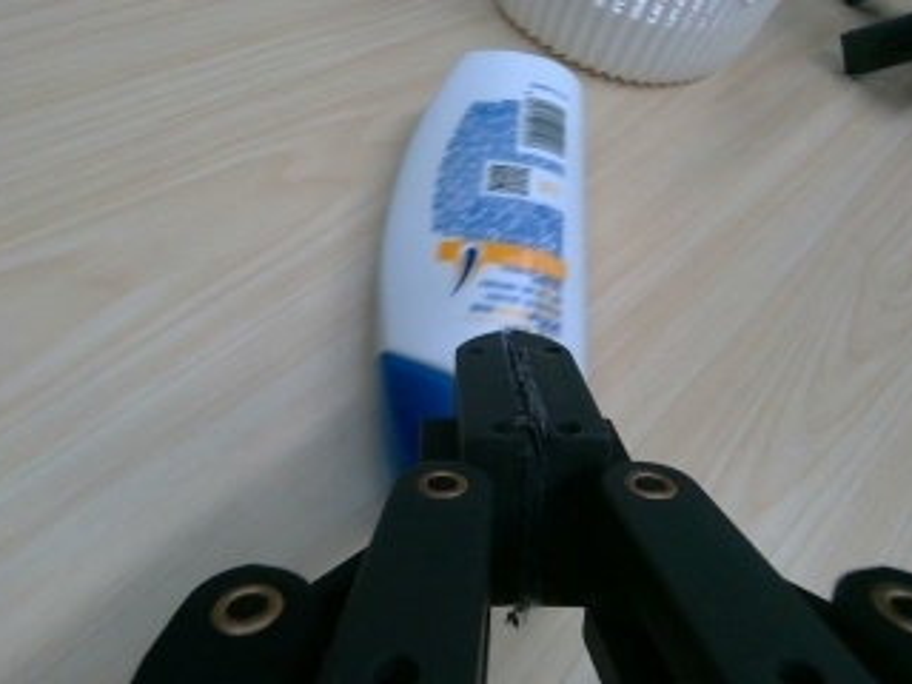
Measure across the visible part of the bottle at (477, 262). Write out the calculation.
Real size ≈ 5.9 cm
Edge pixels: (380, 262), (585, 262)
Size in pixels = 585 − 380 = 205 px
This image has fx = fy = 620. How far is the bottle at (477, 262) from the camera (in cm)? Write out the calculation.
Distance from the camera = focal length × real size ÷ size in pixels = 620 × 5.9 ÷ 205 = 17.8 cm
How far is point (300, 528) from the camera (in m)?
0.154
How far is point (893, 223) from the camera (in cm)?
27.6
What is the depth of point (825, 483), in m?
0.194
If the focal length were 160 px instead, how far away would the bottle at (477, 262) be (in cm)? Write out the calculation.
Distance from the camera = focal length × real size ÷ size in pixels = 160 × 5.9 ÷ 205 = 4.6 cm
